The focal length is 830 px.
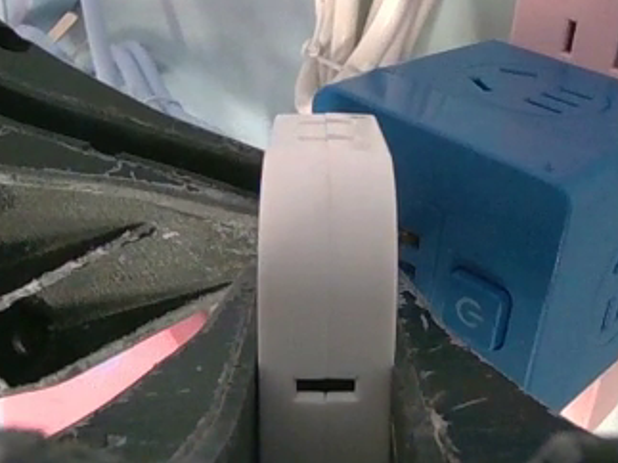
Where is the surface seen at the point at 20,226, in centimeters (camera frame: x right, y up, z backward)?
(-6.1, 0.1, -17.6)

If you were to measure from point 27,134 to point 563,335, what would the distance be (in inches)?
4.39

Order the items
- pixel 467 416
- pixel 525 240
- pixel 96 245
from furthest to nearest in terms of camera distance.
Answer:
pixel 96 245 > pixel 525 240 > pixel 467 416

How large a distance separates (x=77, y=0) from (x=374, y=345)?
1.068ft

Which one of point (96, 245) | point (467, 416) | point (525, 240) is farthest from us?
point (96, 245)

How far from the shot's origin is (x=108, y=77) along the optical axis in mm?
347

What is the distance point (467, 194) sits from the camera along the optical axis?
0.479 feet

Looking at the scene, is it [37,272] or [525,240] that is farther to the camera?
[37,272]

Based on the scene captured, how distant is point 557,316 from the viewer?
0.484ft

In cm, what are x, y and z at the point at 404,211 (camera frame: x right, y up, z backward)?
(1.8, 0.4, -15.6)

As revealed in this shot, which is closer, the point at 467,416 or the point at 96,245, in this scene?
the point at 467,416

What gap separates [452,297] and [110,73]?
0.778 ft

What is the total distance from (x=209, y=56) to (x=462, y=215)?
0.202 meters

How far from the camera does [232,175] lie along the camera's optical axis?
17.8cm

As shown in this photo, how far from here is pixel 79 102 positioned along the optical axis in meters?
0.176

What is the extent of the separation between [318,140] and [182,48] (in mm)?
244

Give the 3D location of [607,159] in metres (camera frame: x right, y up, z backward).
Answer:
(0.053, 0.013, -0.144)

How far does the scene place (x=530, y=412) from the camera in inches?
3.26

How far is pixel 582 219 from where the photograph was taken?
0.455 ft

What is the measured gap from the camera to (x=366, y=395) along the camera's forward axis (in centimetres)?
10.1

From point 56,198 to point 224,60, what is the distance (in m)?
0.164

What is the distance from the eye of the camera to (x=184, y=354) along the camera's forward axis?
0.328 feet
